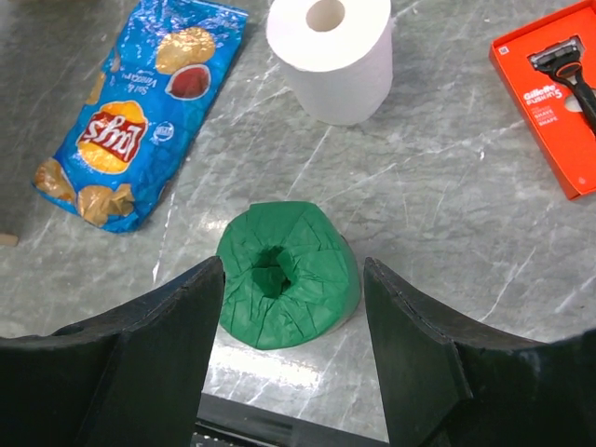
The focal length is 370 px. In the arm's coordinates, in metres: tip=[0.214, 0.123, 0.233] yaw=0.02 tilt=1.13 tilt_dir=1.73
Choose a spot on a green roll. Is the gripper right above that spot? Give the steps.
Green roll: pixel (292, 283)
Where the gripper would land: (345, 284)
Error right in the picture ≈ -0.042 m
Error up in the picture ≈ 0.003 m
Picture right, in the arm's axes = (cos(yaw), sin(yaw)) = (cos(0.02), sin(0.02)) = (1.000, 0.020)
Picture up, in the arm's axes = (-sin(yaw), cos(yaw)) = (-0.020, 1.000)
Move = error right · picture right + error up · picture up = -0.042 · (1.000, 0.020) + 0.003 · (-0.020, 1.000) = (-0.042, 0.002) m
Goal = tip + move = (0.214, 0.123) + (-0.042, 0.002) = (0.172, 0.125) m
Distance to move = √((-0.042)² + 0.002²) = 0.042 m
Lined up (within 0.02 m)? 0.042 ≥ 0.02, so no
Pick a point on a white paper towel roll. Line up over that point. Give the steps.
White paper towel roll: pixel (331, 44)
Where the gripper would land: (345, 284)
Error right in the picture ≈ -0.008 m
Error up in the picture ≈ 0.203 m
Picture right, in the arm's axes = (cos(yaw), sin(yaw)) = (cos(0.02), sin(0.02)) = (1.000, 0.020)
Picture up, in the arm's axes = (-sin(yaw), cos(yaw)) = (-0.020, 1.000)
Move = error right · picture right + error up · picture up = -0.008 · (1.000, 0.020) + 0.203 · (-0.020, 1.000) = (-0.012, 0.203) m
Goal = tip + move = (0.214, 0.123) + (-0.012, 0.203) = (0.202, 0.326) m
Distance to move = √((-0.012)² + 0.203²) = 0.203 m
Lined up before the move (within 0.02 m)? 0.203 ≥ 0.02, so no
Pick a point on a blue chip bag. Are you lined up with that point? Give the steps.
Blue chip bag: pixel (162, 74)
Where the gripper would land: (345, 284)
Error right in the picture ≈ -0.241 m
Error up in the picture ≈ 0.268 m
Picture right, in the arm's axes = (cos(yaw), sin(yaw)) = (cos(0.02), sin(0.02)) = (1.000, 0.020)
Picture up, in the arm's axes = (-sin(yaw), cos(yaw)) = (-0.020, 1.000)
Move = error right · picture right + error up · picture up = -0.241 · (1.000, 0.020) + 0.268 · (-0.020, 1.000) = (-0.246, 0.263) m
Goal = tip + move = (0.214, 0.123) + (-0.246, 0.263) = (-0.032, 0.386) m
Distance to move = √((-0.246)² + 0.263²) = 0.360 m
Lined up (within 0.02 m)? 0.360 ≥ 0.02, so no
